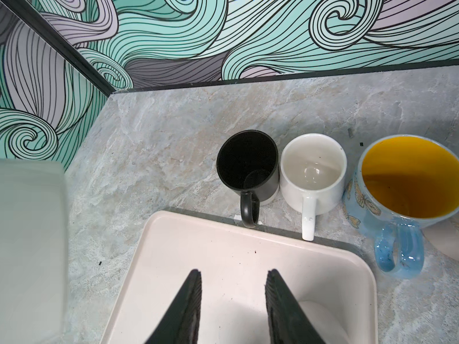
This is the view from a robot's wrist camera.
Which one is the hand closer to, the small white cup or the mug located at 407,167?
The small white cup.
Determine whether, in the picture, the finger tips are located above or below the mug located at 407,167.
Below.
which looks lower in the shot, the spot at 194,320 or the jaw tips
The spot at 194,320.
